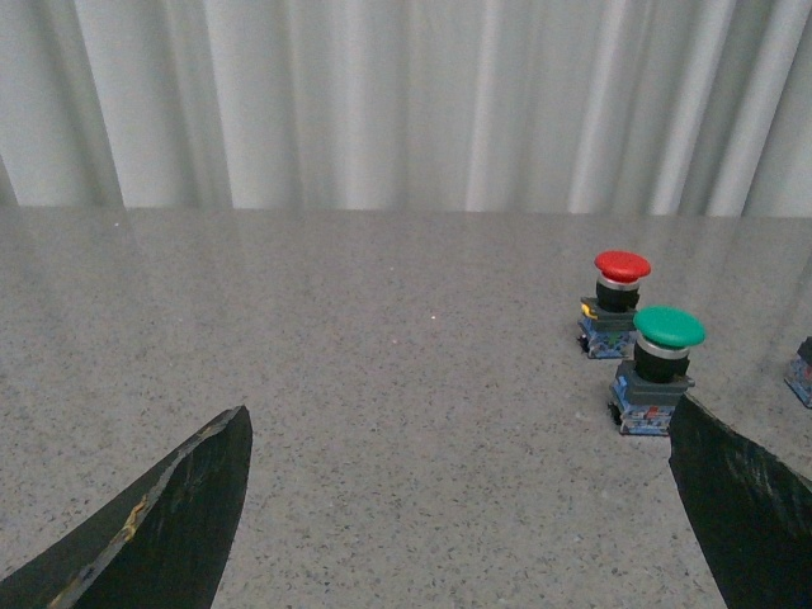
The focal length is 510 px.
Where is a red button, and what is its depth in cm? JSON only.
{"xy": [624, 267], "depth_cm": 35.3}
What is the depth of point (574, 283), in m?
0.500
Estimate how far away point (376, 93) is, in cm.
61.5
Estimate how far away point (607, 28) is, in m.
0.577
